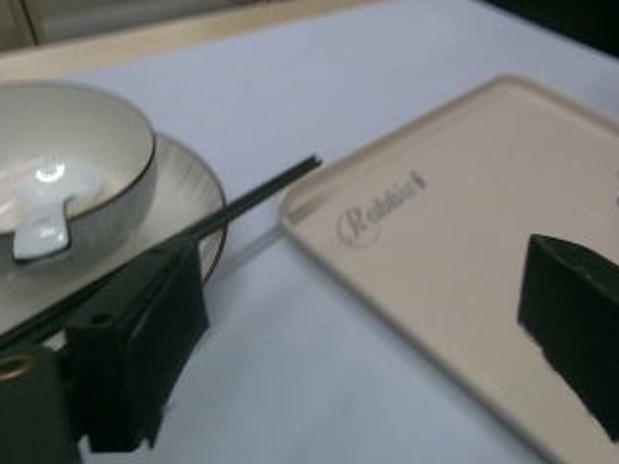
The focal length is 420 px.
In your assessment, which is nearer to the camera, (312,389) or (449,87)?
(312,389)

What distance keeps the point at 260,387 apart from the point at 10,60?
40.9 cm

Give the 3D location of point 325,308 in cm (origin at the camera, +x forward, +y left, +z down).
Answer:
(24.5, -1.0, 4.5)

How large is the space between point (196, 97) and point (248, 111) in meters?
0.047

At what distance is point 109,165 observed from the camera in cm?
24.7

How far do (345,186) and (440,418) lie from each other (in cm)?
17.2

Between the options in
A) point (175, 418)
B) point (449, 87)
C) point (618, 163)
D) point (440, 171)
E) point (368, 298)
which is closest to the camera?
point (175, 418)

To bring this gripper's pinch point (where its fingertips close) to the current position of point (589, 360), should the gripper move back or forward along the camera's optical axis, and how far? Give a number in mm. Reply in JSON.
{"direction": "back", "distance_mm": 39}

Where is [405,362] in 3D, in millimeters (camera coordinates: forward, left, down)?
(229, -53, 72)

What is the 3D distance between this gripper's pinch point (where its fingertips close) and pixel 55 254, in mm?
103

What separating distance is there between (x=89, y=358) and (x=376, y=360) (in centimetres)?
18.6

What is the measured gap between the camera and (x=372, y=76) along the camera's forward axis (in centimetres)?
44.3

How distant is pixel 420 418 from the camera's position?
20.9cm

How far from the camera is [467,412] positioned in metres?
0.214

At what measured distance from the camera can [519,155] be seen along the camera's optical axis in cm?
37.9

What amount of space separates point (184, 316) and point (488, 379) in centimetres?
19.8

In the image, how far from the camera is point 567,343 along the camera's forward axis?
7.9 cm

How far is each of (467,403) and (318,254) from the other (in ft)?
0.384

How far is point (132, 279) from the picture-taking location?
75mm

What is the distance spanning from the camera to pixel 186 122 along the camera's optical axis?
0.343 meters

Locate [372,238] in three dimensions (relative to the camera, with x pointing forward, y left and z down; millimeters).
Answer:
(284, -43, 5)

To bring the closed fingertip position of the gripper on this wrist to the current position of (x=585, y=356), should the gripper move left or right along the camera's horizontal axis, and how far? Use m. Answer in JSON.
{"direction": "right", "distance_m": 0.038}

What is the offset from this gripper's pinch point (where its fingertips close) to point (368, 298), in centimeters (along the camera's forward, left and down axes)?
(13.3, -2.2, 3.2)

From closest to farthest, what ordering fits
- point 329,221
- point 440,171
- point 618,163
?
point 329,221 < point 440,171 < point 618,163

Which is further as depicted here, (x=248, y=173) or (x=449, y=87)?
(x=449, y=87)

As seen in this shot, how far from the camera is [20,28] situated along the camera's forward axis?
127.5 centimetres

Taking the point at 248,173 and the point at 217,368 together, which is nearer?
the point at 217,368
